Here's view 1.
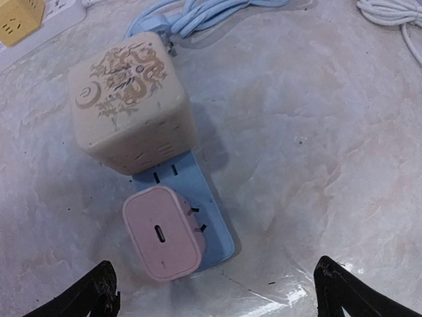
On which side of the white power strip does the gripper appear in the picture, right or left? Right
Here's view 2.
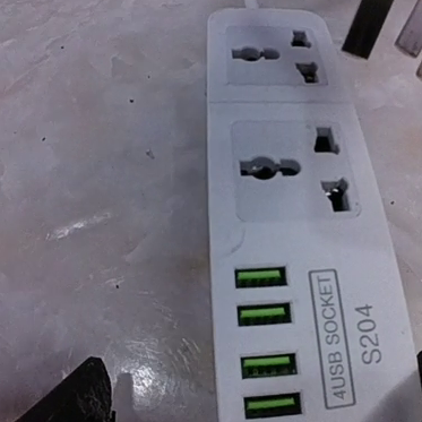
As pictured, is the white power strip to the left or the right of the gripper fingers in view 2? Right
